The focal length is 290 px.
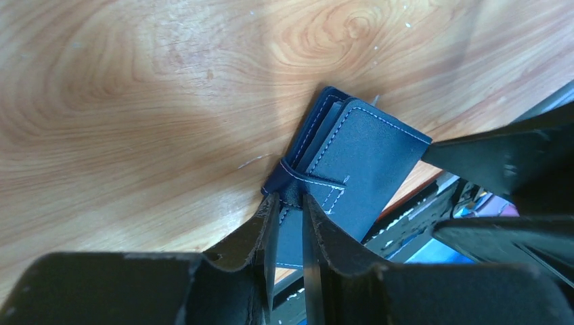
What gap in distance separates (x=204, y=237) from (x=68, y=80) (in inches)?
3.54

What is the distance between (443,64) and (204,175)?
173 millimetres

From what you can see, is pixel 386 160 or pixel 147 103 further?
pixel 386 160

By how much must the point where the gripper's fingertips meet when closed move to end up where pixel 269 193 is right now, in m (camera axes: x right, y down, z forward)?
(-0.010, -0.003, -0.002)

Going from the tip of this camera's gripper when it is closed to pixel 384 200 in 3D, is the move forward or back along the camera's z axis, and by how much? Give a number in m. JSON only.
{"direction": "forward", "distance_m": 0.028}

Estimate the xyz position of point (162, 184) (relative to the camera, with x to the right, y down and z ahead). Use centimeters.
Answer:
(-5.2, 0.8, 11.6)

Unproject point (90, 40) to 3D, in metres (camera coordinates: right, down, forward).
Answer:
(-0.056, -0.035, 0.080)

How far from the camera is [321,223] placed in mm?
101

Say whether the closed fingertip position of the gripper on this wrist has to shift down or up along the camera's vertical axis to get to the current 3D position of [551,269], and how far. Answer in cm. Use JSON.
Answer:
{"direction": "down", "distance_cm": 3.3}

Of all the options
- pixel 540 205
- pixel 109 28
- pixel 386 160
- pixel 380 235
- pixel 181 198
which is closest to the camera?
pixel 109 28

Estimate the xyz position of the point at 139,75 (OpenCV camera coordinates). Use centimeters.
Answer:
(-4.8, -2.8, 9.2)

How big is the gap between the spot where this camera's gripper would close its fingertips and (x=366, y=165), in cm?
4.4

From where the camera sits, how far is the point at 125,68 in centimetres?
8.8

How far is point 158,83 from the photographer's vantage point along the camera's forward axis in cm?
9.6

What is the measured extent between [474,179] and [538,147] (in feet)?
0.130

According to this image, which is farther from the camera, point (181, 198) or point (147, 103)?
point (181, 198)

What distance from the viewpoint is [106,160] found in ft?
0.324

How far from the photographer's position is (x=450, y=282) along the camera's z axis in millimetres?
32

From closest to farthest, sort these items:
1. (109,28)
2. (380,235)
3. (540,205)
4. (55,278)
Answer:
(55,278)
(109,28)
(540,205)
(380,235)

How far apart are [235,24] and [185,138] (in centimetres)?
4.6

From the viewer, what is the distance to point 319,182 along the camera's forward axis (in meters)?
0.145

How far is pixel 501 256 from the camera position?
14.7cm

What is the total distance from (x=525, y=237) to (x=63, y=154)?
0.187 m

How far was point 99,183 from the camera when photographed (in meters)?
0.101

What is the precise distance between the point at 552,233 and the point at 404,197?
0.542ft

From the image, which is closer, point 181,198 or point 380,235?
point 181,198

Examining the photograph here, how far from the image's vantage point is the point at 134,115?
97mm
